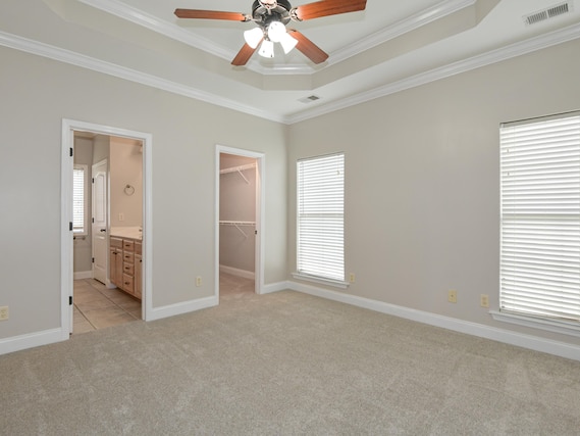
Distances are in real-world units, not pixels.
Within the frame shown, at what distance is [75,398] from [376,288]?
3256mm

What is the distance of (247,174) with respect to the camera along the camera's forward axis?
6.41 meters

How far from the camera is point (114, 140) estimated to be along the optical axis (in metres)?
5.18

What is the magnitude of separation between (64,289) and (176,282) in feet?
3.84

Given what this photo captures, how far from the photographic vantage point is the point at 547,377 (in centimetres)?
243

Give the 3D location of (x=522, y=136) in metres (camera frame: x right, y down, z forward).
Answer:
(2.20, -0.77, 3.03)

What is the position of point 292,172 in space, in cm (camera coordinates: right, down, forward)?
(3, -76, 525)

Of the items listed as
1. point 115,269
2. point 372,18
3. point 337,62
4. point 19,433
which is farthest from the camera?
point 115,269

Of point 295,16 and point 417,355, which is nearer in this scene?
point 295,16

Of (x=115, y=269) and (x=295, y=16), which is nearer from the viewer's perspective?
(x=295, y=16)

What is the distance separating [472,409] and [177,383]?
6.55 feet

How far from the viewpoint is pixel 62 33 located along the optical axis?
108 inches

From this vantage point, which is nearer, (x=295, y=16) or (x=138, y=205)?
(x=295, y=16)

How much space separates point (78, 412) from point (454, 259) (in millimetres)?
3493

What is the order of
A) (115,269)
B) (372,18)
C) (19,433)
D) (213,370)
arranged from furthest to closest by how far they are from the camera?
(115,269), (372,18), (213,370), (19,433)

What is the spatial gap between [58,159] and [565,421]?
4431 mm

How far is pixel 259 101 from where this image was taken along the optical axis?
14.5ft

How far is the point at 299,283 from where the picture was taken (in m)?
5.12

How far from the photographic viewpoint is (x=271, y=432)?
1792 mm

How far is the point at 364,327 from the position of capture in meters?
3.49

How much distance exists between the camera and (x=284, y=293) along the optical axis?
496 cm

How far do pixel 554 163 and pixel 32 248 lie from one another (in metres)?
4.82

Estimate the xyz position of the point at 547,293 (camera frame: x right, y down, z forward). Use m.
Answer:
(2.33, 0.68, 2.90)
